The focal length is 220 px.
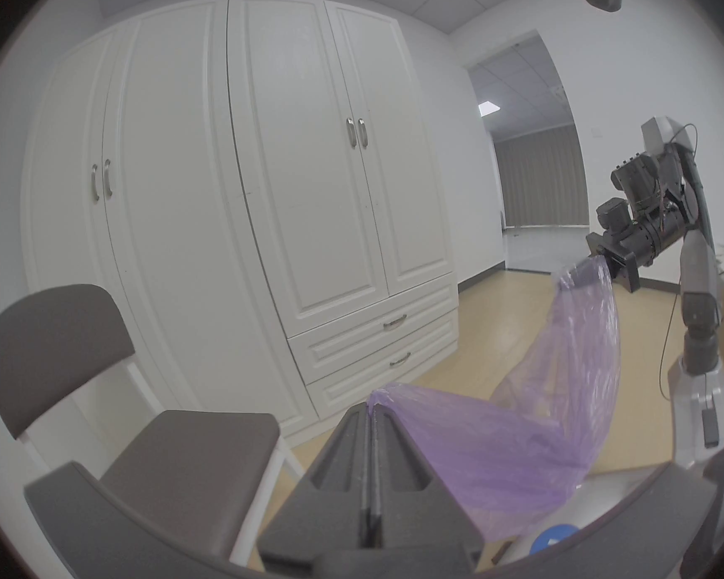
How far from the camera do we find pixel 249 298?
57.5 cm

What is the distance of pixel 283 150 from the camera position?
0.56 m

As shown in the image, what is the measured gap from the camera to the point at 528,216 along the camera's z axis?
4921 mm

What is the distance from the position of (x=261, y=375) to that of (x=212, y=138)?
2.327ft

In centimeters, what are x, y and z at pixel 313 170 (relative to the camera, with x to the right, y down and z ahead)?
(-15.0, -36.5, 60.9)

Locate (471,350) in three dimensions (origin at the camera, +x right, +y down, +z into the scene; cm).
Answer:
(59.1, 32.6, 106.6)

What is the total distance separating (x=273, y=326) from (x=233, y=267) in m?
0.21

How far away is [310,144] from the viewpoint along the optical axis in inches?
23.22

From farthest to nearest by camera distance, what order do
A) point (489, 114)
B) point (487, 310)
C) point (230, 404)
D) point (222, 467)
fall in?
point (489, 114), point (487, 310), point (230, 404), point (222, 467)

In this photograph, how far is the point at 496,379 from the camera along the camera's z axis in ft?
2.66

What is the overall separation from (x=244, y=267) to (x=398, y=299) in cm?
55.3

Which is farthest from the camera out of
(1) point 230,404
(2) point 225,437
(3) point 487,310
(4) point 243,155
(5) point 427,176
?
(3) point 487,310

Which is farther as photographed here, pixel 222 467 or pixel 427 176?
pixel 427 176

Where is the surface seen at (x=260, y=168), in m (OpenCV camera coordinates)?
(-0.288, -0.343, 0.534)

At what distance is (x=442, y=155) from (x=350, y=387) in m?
1.86

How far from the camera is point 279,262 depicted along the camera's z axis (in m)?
0.60

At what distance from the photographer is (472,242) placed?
191.6cm

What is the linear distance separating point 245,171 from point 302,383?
679mm

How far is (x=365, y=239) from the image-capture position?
0.73m

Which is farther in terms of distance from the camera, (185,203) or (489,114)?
(489,114)

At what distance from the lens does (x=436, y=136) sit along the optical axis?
1539 millimetres

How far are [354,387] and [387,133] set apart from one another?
38.48 inches

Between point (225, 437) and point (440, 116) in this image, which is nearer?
point (225, 437)
